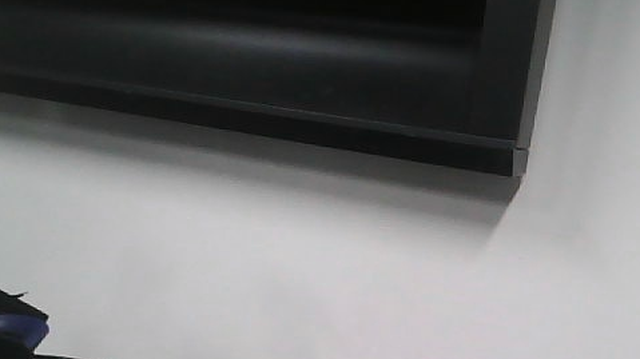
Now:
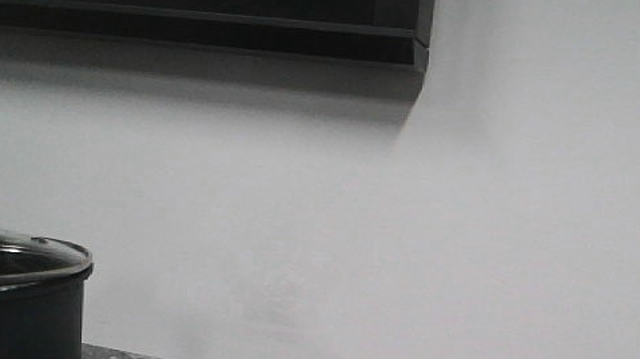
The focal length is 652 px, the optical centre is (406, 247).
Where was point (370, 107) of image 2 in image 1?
[460, 204]
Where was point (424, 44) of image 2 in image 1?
[524, 148]
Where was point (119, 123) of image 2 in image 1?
[196, 202]
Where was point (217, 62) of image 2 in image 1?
[297, 145]
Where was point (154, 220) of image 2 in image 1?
[227, 304]
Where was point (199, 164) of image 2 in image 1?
[275, 251]
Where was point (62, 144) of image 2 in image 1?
[138, 219]
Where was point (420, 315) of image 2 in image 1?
out of view
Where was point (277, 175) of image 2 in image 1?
[355, 269]
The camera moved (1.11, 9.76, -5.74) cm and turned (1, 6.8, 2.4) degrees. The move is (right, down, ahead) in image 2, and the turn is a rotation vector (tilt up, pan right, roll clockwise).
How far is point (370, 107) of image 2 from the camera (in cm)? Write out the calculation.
Same point in image 1: (460, 204)
Lens distortion: small
With the camera's turn undone = (460, 204) rotated by (-1, -6.8, -2.4) degrees = (381, 215)
Disparity in y = 215 − 107 = 108 px
Pixels from centre = 215 − 247 = -32 px
Depth = (focal length × move down − pixels from centre × move ahead) ÷ disparity = (652 × 9.76 − (-32) × (-5.74)) ÷ 108 = (6363.52 − 183.68) ÷ 108 = 6179.84 ÷ 108 = 57.2 cm
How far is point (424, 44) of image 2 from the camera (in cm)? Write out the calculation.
Same point in image 1: (524, 148)
Lens distortion: small
With the camera's turn undone = (524, 148) rotated by (-1, -6.8, -2.4) degrees = (441, 158)
Disparity in y = 158 − 44 = 114 px
Pixels from centre = 158 − 247 = -89 px
Depth = (focal length × move down − pixels from centre × move ahead) ÷ disparity = (652 × 9.76 − (-89) × (-5.74)) ÷ 114 = (6363.52 − 510.86) ÷ 114 = 5852.66 ÷ 114 = 51.3 cm
